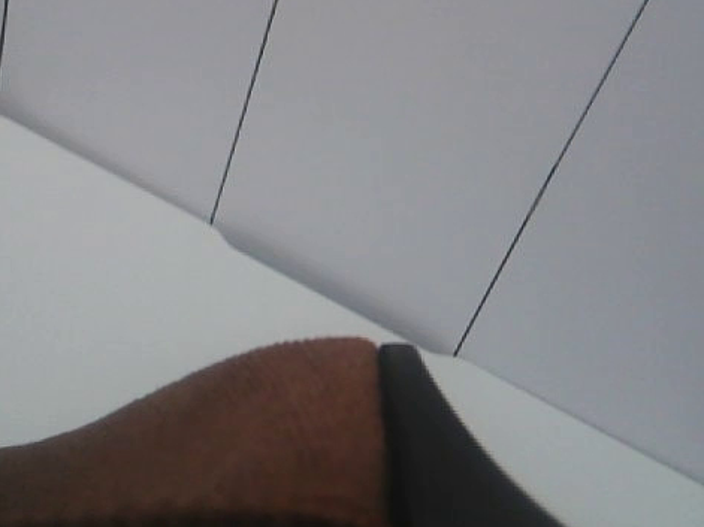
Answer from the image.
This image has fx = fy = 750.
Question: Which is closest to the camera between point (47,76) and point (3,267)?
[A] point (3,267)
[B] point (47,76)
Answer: [A] point (3,267)

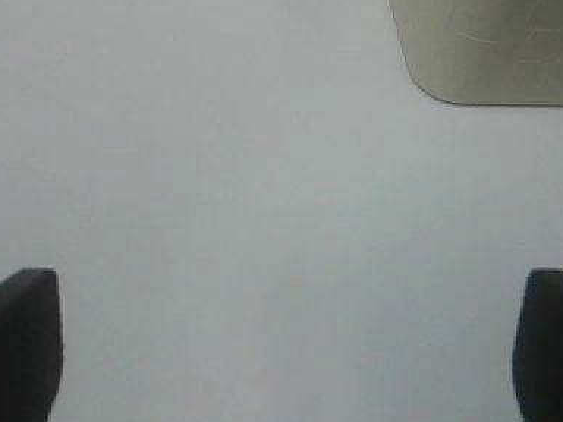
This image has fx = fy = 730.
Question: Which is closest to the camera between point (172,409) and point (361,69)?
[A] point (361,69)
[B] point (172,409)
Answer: [B] point (172,409)

